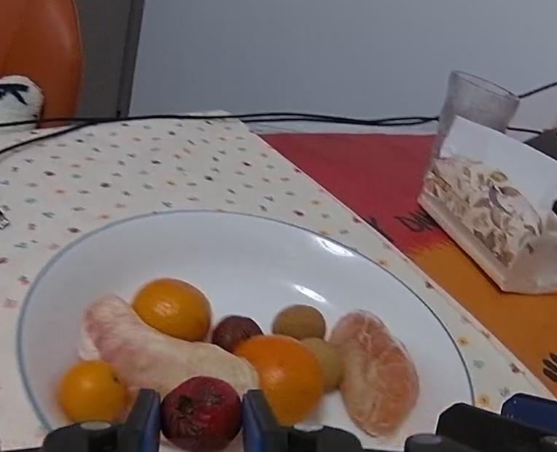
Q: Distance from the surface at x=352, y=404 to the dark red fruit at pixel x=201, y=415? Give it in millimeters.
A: Around 126 mm
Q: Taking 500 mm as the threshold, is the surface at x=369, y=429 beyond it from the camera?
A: No
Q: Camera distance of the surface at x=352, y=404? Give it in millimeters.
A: Around 247 mm
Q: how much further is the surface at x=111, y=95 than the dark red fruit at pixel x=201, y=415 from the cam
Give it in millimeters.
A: Around 1635 mm
